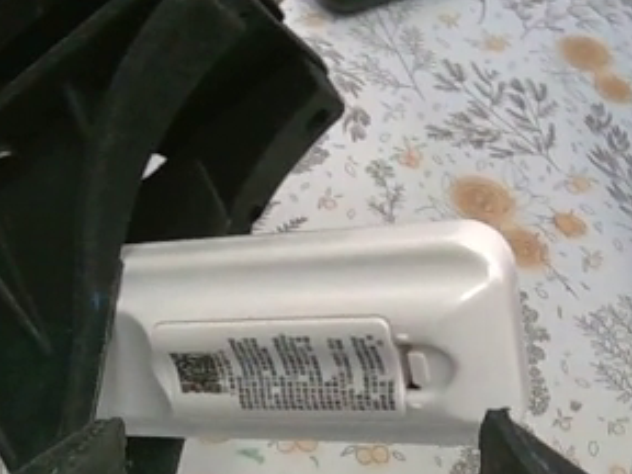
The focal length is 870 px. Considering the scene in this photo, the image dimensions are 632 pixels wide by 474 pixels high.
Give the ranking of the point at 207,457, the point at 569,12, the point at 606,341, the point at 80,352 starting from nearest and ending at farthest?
the point at 80,352
the point at 207,457
the point at 606,341
the point at 569,12

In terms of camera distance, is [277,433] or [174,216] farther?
[174,216]

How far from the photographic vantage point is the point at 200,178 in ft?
0.743

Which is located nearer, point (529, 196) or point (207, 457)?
point (207, 457)

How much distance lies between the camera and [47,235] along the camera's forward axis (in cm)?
19.2

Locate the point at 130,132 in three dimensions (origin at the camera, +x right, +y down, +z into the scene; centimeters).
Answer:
(-3.9, -2.2, 18.5)

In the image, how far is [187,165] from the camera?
8.83 inches

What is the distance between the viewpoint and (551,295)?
19.17 inches

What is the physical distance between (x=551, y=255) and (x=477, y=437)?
35.0 cm

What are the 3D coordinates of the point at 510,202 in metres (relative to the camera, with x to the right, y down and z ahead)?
(0.118, -0.020, 0.531)

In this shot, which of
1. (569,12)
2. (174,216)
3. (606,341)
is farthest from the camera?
(569,12)

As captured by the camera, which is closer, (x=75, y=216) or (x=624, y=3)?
(x=75, y=216)

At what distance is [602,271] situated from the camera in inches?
19.83

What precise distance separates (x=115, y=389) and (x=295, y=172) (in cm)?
34.0

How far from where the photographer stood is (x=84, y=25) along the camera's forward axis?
0.605 ft

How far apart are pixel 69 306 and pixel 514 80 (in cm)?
47.7

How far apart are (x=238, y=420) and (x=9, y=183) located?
0.242ft

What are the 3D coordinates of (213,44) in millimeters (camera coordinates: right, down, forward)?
(-21, -39, 184)

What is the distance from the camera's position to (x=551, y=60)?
629mm

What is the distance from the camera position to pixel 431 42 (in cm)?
62.6

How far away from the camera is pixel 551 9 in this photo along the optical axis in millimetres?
670

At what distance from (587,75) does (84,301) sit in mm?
514

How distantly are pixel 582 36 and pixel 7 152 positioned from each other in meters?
0.547
